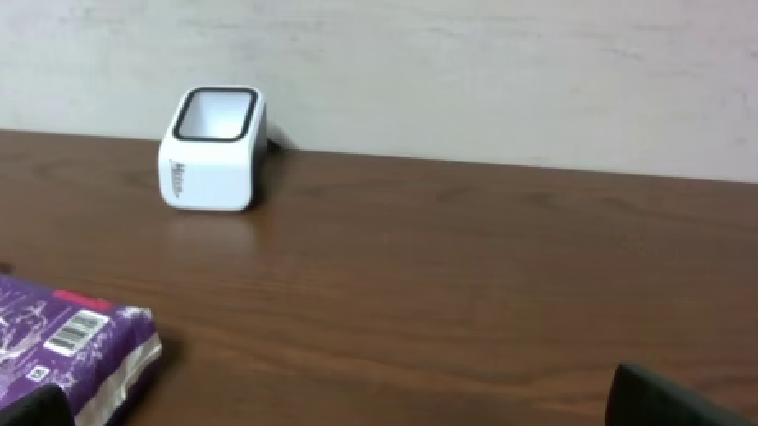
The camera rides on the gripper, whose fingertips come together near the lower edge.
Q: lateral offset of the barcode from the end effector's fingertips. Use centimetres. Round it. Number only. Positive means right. -13
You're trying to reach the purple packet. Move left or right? left
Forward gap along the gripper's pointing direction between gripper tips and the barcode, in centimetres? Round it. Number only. 16
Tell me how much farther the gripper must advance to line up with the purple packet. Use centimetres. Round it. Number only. 15
